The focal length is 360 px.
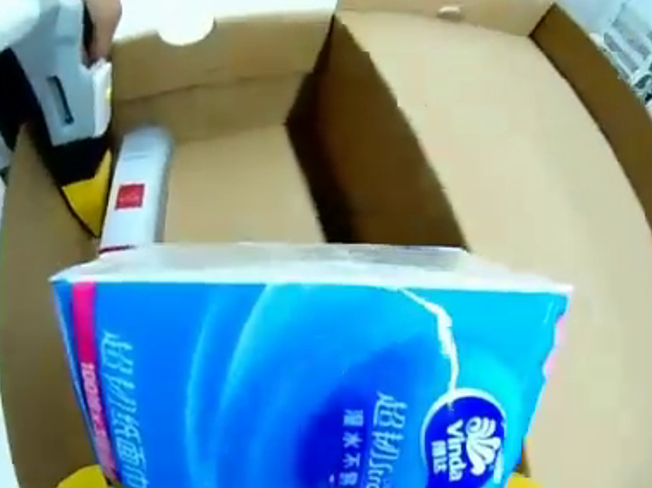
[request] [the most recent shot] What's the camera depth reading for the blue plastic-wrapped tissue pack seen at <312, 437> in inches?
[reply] 1.9
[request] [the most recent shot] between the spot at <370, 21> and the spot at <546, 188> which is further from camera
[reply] spot at <370, 21>
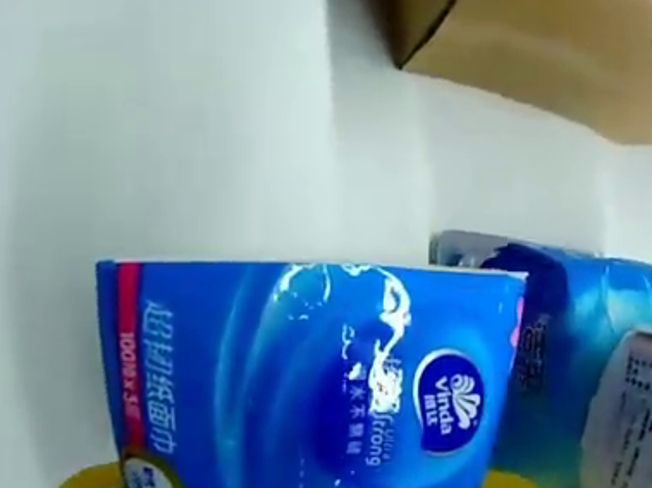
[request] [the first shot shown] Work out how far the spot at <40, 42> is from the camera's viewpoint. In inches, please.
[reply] 3.3
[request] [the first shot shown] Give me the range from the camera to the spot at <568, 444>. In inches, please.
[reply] 3.7
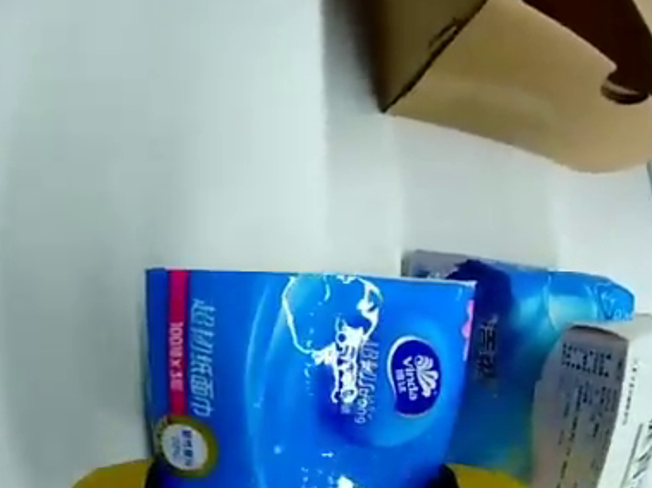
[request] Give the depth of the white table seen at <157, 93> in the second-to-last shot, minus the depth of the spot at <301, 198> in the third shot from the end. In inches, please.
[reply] -3.9
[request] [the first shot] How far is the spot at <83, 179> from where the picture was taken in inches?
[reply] 5.6
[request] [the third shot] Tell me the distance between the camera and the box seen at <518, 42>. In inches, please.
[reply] 3.8
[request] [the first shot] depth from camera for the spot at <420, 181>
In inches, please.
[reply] 5.5
